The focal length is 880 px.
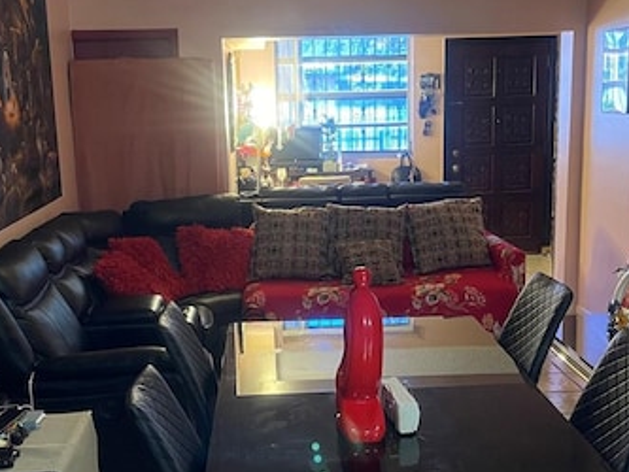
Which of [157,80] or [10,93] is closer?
[10,93]

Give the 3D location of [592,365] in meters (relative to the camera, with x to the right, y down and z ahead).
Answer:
(1.41, 0.66, 4.46)

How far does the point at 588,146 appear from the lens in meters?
5.84

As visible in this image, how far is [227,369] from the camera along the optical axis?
277 centimetres

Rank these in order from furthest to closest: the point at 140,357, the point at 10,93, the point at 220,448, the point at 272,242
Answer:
the point at 272,242
the point at 10,93
the point at 140,357
the point at 220,448

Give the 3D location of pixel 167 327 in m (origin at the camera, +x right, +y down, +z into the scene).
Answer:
(-0.44, 0.28, 2.61)

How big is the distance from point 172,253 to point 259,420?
3087 mm

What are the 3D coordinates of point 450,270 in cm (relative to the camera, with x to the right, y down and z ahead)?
(79, 20, 509)

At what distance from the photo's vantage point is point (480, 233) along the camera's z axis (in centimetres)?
524

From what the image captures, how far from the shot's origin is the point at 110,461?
11.4ft

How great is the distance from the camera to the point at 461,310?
4832mm

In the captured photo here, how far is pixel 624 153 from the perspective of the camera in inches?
210

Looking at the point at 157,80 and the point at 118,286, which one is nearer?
the point at 118,286

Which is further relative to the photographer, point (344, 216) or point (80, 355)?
point (344, 216)

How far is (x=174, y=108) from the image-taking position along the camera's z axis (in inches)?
226

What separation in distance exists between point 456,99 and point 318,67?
5.98 feet

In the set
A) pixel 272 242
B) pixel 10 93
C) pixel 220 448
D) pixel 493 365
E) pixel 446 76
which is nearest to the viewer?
pixel 220 448

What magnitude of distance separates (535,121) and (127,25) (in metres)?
4.00

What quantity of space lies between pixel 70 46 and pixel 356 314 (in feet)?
13.9

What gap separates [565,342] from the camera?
4.98 m

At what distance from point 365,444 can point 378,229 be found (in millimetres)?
3188

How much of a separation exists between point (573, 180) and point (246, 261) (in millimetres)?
2352

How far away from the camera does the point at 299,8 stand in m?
5.82
